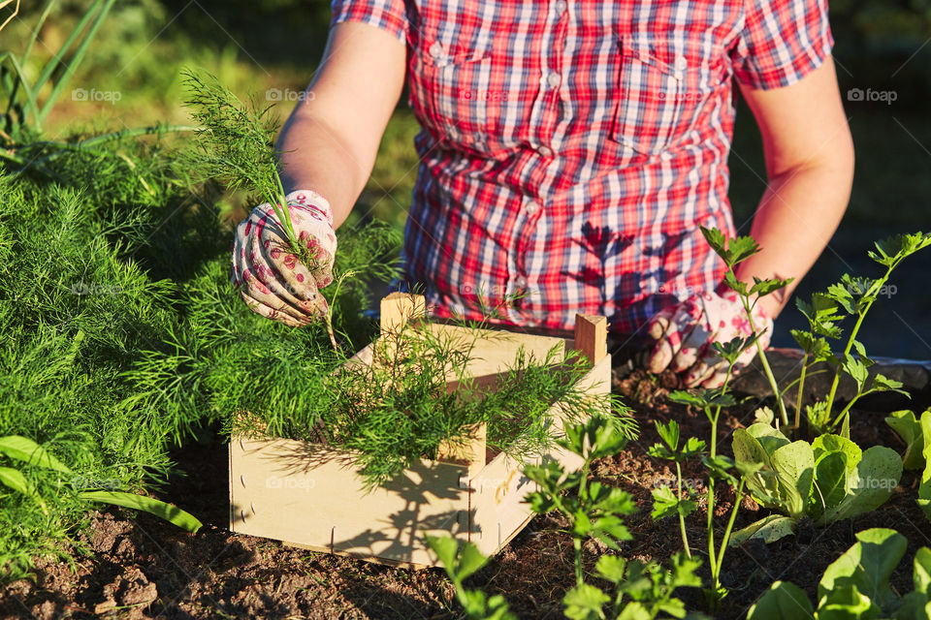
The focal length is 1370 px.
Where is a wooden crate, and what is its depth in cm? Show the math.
Location: (422, 491)
Edge pixels: (236, 532), (608, 384)
Apparent size = sqrt((608 - 236)**2 + (532 - 384)**2) = 400 px
True size ~ 34.5 cm
Depth = focal length * true size / apparent size = 1370 * 34.5 / 400 = 118.2 cm
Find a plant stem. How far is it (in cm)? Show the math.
Location: (850, 344)
Edge pixels: (830, 427), (896, 261)
Apparent size = sqrt((896 - 830)**2 + (427 - 261)**2) = 179 px
True size ~ 16.4 cm
Depth = focal length * true size / apparent size = 1370 * 16.4 / 179 = 125.5 cm
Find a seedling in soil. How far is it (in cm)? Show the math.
Location: (716, 461)
Edge pixels: (710, 606), (748, 246)
Apparent size = sqrt((748 - 710)**2 + (606 - 246)**2) = 362 px
True size ~ 29.1 cm
Depth = focal length * true size / apparent size = 1370 * 29.1 / 362 = 110.1 cm
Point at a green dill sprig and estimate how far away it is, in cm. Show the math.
Location: (240, 146)
Edge pixels: (186, 69), (312, 264)
Apparent size = sqrt((312 - 186)**2 + (264 - 69)**2) = 232 px
True size ~ 19.9 cm
Depth = focal length * true size / apparent size = 1370 * 19.9 / 232 = 117.5 cm
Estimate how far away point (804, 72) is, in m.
1.564
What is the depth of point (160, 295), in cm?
129.5
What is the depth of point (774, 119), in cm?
162.0
